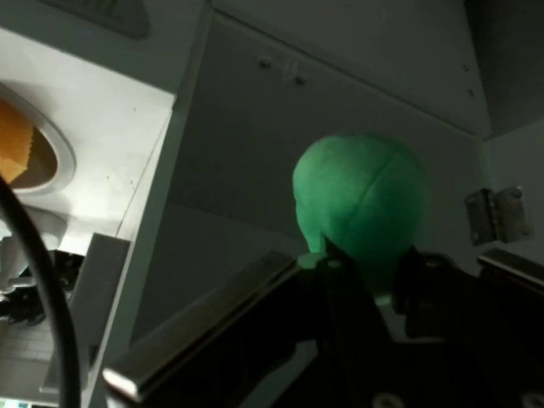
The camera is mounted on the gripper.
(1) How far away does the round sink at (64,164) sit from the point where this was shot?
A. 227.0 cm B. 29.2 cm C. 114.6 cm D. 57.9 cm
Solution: B
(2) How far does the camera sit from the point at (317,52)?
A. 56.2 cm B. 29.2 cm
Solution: B
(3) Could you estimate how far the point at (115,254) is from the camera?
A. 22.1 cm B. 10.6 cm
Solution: A
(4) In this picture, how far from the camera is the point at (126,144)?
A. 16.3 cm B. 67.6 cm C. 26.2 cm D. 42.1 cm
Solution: C
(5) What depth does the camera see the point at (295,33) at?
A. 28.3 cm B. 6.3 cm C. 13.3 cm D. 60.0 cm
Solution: A
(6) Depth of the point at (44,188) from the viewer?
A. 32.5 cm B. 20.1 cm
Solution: A
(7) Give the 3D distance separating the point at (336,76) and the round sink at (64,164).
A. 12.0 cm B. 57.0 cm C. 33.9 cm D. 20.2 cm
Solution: D
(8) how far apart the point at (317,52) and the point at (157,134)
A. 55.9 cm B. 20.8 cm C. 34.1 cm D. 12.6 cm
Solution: D
